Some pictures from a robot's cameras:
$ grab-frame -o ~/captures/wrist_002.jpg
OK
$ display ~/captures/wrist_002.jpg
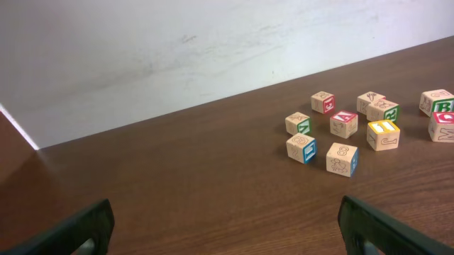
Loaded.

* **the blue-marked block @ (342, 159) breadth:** 40 mm
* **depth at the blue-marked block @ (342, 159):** 291 mm
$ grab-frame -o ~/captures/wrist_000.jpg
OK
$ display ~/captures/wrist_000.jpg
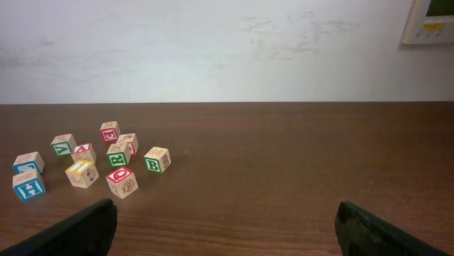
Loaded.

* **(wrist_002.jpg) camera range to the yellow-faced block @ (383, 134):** 312 mm
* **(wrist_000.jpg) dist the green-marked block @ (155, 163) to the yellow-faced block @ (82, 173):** 109 mm
